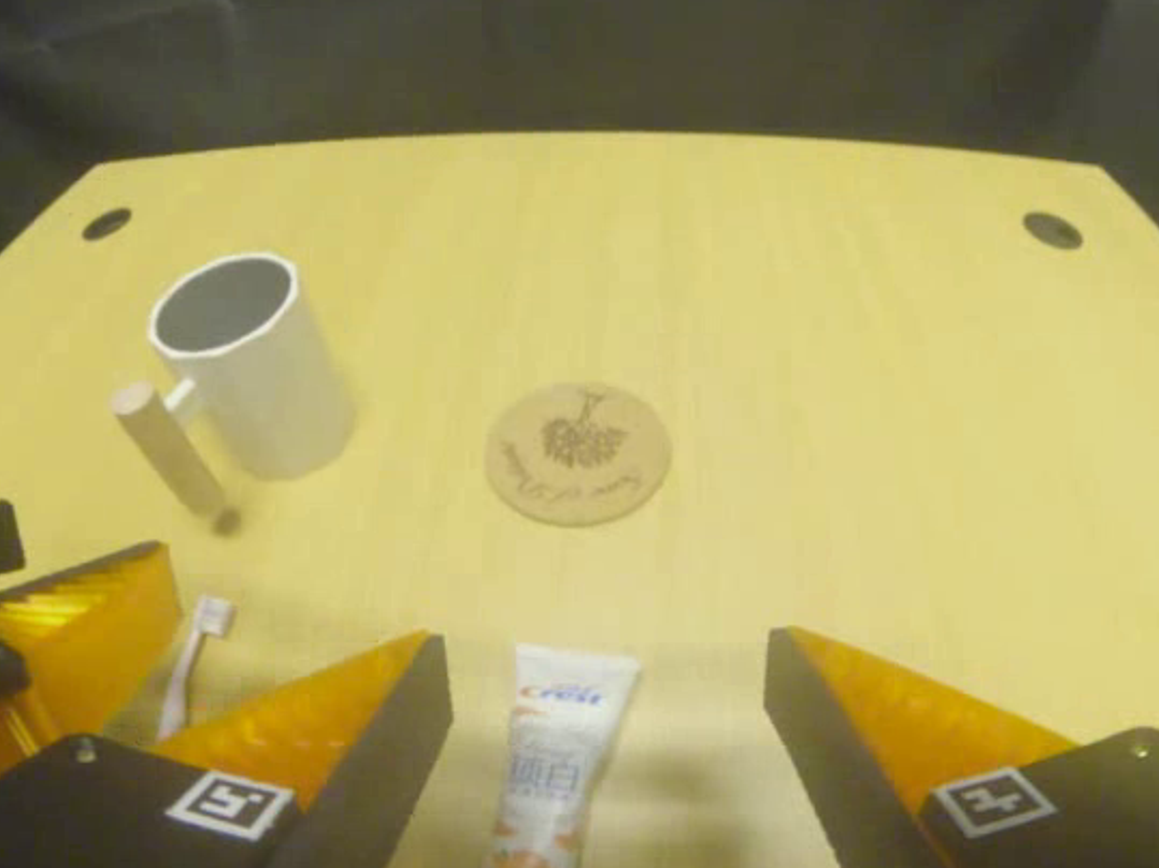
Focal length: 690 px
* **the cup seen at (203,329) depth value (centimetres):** 28.3
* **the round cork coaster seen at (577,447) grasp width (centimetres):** 8.5
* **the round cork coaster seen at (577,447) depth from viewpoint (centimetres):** 31.8
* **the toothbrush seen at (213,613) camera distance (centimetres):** 23.4
